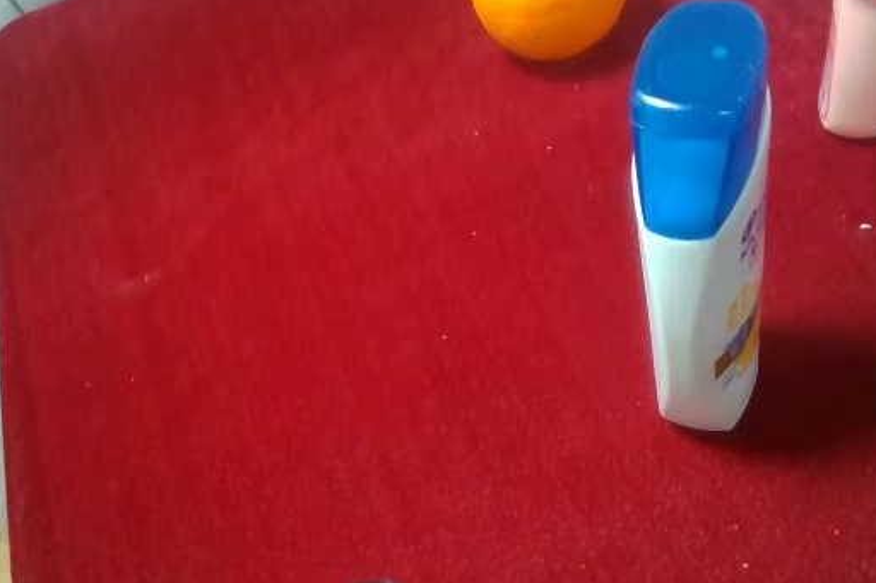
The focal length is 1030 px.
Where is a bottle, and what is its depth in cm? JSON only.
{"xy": [698, 100], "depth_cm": 24.6}
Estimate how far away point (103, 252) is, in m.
0.473
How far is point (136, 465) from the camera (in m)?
0.408
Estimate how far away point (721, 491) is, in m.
0.349
